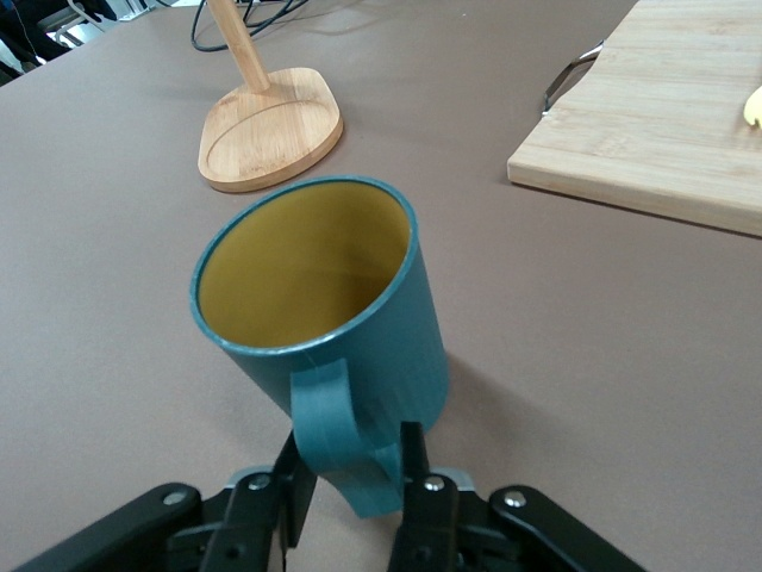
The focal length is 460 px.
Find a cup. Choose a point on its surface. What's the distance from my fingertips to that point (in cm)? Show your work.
Where the fingertips would meet: pixel (355, 465), depth ≈ 16.4 cm
Cup: pixel (311, 291), depth ≈ 20.8 cm
Forward = object depth - fingertip depth = 20.8 - 16.4 = 4.4 cm
Right of the fingertips ≈ -2.3 cm
Down from the fingertips ≈ -6.2 cm
Total distance = √(forward² + right² + down²) = √(4.4² + (-2.3)² + (-6.2)²) = 7.9 cm
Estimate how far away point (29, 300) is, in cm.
36.3
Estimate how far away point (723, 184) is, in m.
0.238
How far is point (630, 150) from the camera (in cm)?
27.2
